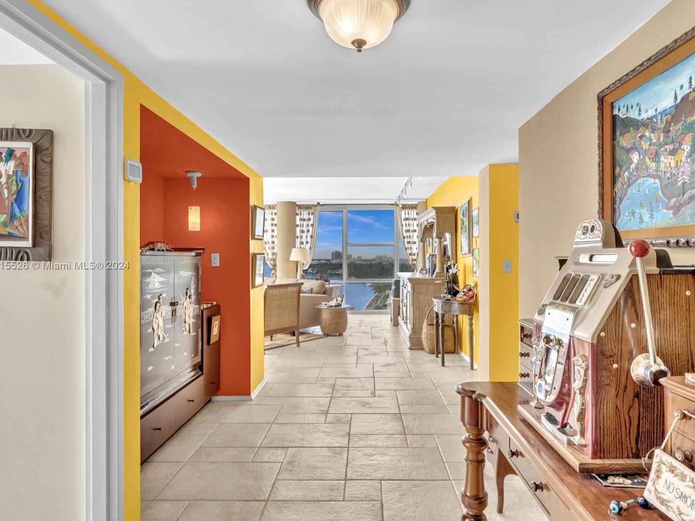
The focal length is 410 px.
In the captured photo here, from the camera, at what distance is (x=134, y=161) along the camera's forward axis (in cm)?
214

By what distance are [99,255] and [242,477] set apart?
1.66 meters

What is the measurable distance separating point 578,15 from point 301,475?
2.83 m

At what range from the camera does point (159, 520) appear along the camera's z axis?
227cm

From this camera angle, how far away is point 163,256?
314 cm

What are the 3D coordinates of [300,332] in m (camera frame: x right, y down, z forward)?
(-0.88, 1.38, 7.91)

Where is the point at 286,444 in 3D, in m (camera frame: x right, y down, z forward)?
(-0.45, 1.39, 3.11)

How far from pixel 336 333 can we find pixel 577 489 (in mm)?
6471

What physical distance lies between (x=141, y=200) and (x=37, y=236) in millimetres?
2038

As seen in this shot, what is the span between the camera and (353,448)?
3.02m

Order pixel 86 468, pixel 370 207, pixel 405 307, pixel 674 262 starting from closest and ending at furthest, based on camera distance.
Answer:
pixel 674 262, pixel 86 468, pixel 405 307, pixel 370 207

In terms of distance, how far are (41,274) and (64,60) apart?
37.2 inches

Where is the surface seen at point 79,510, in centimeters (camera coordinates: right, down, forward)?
(-124, 116, 196)

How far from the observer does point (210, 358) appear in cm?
399

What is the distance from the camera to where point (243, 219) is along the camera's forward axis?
4.17 meters

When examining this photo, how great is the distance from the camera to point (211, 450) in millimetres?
3060

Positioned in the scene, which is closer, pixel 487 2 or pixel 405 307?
pixel 487 2

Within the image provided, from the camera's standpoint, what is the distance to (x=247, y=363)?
13.7ft

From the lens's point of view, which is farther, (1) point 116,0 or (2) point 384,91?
(2) point 384,91

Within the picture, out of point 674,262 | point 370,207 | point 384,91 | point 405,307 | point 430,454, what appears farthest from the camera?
point 370,207

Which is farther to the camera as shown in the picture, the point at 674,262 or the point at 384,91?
the point at 384,91

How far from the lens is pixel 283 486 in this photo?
2.54m

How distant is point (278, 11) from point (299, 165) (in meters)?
2.64
